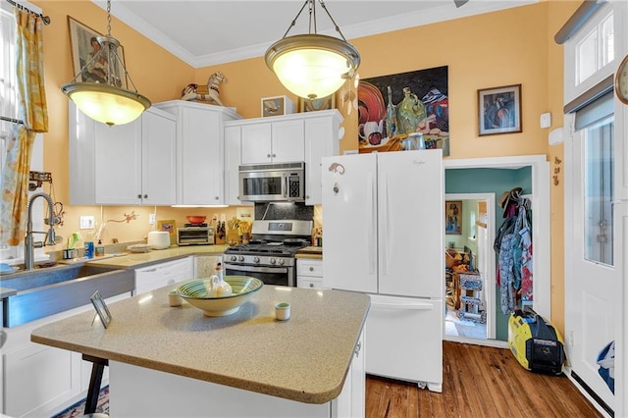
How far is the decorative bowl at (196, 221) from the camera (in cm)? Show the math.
Edges: (186, 218), (206, 218)
True size: about 24.4 cm
Apparent size = 206 - 186 = 20 px
Focal length: about 300 px
Depth = focal length * true size / apparent size = 300 * 24.4 / 20 = 366.0 cm
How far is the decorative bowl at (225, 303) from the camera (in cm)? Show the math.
Edges: (177, 293), (263, 284)
True size: about 35.2 cm
Apparent size = sqrt((263 - 177)^2 + (293 - 284)^2) = 86 px
Depth = focal length * true size / apparent size = 300 * 35.2 / 86 = 122.8 cm
